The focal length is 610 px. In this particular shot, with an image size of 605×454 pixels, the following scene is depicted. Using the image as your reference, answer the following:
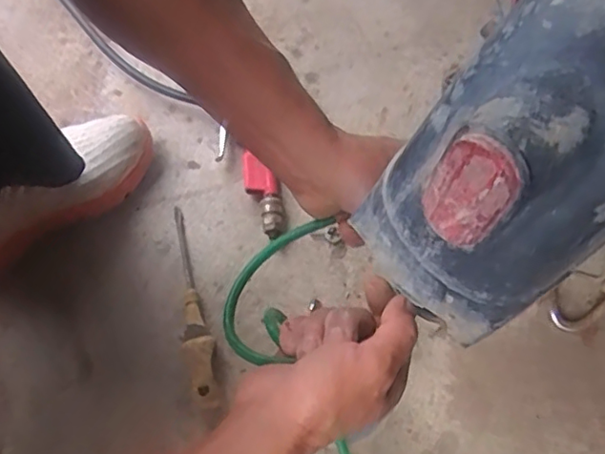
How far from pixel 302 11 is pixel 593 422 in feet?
1.889

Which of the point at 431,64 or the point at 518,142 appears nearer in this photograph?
the point at 518,142

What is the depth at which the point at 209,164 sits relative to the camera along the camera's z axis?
692mm

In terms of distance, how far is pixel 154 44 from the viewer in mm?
398

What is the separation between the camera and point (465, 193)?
25.3cm

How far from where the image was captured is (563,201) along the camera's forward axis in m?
0.255

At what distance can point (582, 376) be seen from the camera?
0.605 m

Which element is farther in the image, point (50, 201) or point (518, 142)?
point (50, 201)

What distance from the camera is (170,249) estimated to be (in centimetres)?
65.8

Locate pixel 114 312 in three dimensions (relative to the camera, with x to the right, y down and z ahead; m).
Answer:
(-0.194, 0.088, 0.630)

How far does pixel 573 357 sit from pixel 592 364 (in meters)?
0.018

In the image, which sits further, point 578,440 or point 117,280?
point 117,280

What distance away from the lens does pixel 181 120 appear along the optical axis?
2.362ft

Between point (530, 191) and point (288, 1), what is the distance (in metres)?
0.637

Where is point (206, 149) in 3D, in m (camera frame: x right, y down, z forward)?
(-0.110, -0.089, 0.700)

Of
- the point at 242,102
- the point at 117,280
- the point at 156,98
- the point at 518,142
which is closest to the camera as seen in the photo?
the point at 518,142

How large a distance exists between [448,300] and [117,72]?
23.25 inches

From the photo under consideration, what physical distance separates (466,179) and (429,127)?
0.054m

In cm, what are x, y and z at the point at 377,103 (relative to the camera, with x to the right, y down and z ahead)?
(8.9, -14.7, 72.6)

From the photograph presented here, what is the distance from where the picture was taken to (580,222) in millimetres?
261

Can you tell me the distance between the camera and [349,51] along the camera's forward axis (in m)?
0.764

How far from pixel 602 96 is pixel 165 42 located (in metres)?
0.268

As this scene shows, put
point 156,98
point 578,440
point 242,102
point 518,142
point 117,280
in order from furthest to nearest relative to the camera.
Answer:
point 156,98
point 117,280
point 578,440
point 242,102
point 518,142
